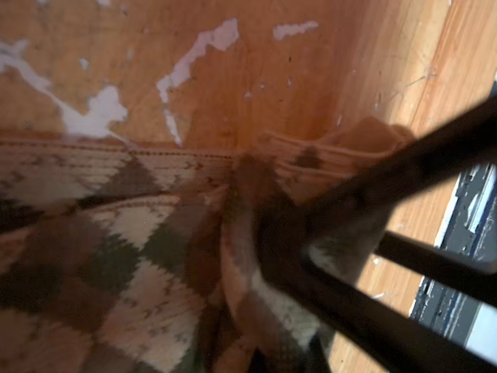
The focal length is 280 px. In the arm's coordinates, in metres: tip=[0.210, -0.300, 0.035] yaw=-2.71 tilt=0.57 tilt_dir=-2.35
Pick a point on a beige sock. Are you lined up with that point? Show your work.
Beige sock: pixel (120, 245)
Where the gripper would land: (249, 304)
Offset right in the image ~ -0.041 m
Offset up in the image ~ 0.038 m
Image right, in the arm's axes = (cos(yaw), sin(yaw)) = (cos(-2.71), sin(-2.71)) = (-0.908, -0.418)
Image up, in the arm's axes = (-sin(yaw), cos(yaw)) = (0.418, -0.908)
Move = offset right * image right + offset up * image up = -0.041 * (-0.908, -0.418) + 0.038 * (0.418, -0.908) = (0.053, -0.017) m
Target = tip + move = (0.210, -0.300) + (0.053, -0.017) = (0.263, -0.317) m
Length of the move = sqrt(0.053**2 + (-0.017)**2) = 0.056 m
Lined up (within 0.02 m)? 0.056 >= 0.02, so no
